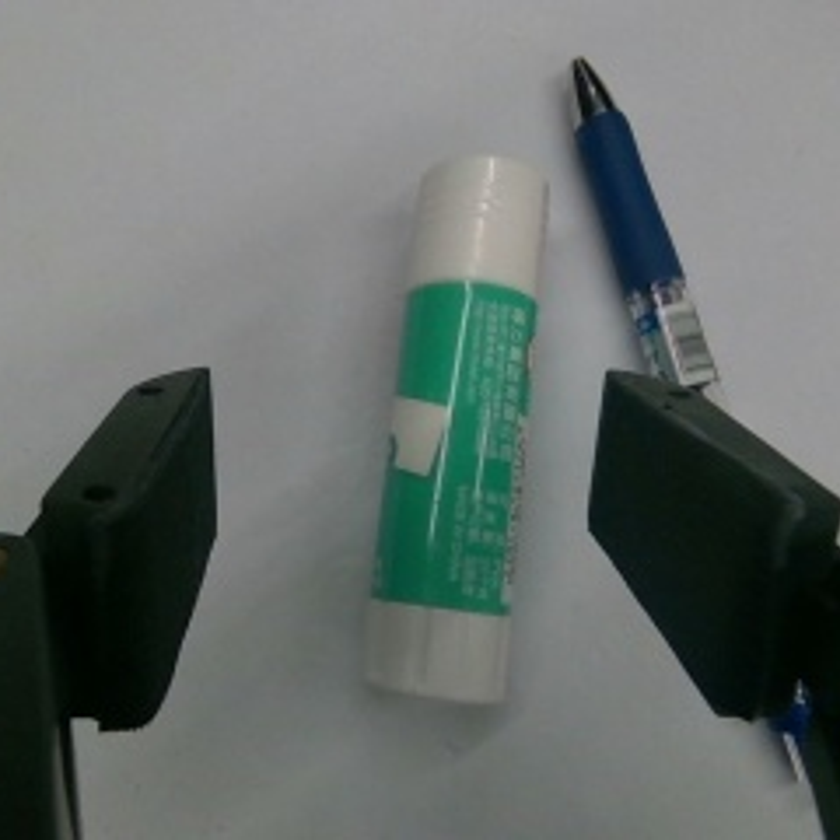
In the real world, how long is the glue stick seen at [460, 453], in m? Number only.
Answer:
0.097
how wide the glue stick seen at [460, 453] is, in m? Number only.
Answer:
0.024
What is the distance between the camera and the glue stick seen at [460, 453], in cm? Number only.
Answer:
13.1
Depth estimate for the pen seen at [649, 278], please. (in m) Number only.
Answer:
0.152
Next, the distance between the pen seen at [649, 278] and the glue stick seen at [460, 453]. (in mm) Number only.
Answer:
58
